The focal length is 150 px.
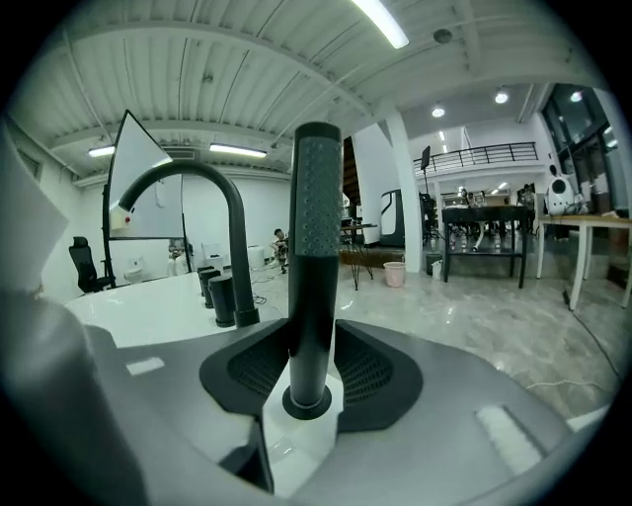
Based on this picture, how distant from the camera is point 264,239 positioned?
4.024 m

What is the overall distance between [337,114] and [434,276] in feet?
10.020

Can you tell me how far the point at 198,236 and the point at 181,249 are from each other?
1.011 meters

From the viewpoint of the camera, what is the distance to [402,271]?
1.569 metres

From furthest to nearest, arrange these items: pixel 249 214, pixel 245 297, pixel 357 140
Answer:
pixel 249 214, pixel 357 140, pixel 245 297

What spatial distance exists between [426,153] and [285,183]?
12.123 feet

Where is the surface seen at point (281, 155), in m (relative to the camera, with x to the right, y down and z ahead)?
(-0.816, -2.326, 3.318)

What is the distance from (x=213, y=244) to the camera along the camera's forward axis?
297.6 centimetres

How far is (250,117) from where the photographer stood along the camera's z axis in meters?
1.950

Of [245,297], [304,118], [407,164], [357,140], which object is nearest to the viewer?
[245,297]

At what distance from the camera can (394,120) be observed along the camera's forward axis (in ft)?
5.677

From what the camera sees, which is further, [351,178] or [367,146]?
[351,178]

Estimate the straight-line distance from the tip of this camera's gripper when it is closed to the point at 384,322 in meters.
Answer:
1.221

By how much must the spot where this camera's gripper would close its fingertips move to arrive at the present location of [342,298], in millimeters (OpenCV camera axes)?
(305, 490, 1444)

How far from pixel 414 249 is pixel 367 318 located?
1.373m

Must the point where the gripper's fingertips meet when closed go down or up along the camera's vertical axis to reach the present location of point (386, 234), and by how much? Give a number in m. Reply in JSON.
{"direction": "up", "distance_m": 0.322}

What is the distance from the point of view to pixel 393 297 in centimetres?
139.6

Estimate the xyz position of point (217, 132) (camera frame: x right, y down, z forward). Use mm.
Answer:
(-1688, -2022, 1926)

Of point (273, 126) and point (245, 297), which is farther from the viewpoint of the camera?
point (273, 126)

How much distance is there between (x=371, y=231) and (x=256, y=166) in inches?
136.30

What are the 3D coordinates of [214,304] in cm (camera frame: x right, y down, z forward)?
(-17.9, 10.0, 22.8)

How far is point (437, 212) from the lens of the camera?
549.4 centimetres

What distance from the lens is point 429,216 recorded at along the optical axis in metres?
3.156

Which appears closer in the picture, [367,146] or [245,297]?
[245,297]

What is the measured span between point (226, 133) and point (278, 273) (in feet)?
8.947

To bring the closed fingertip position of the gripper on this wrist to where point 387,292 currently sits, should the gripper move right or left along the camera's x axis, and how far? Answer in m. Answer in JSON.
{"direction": "right", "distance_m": 0.831}

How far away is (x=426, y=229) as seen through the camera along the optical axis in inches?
121.05
